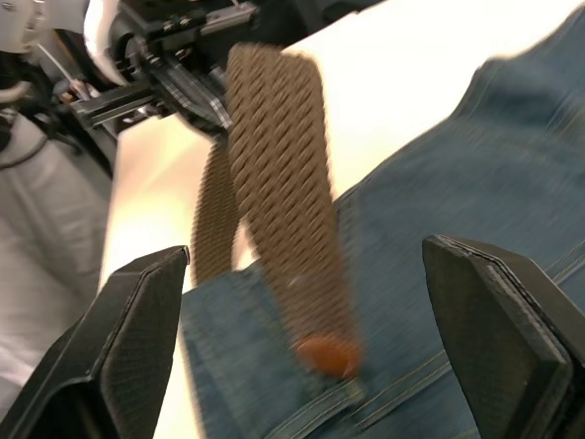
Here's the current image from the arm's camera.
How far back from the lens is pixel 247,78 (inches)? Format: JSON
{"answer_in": 5}

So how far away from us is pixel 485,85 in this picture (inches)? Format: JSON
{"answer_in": 13}

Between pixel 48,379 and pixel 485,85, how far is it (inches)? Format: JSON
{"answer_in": 14}

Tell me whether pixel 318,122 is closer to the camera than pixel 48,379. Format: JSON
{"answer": false}

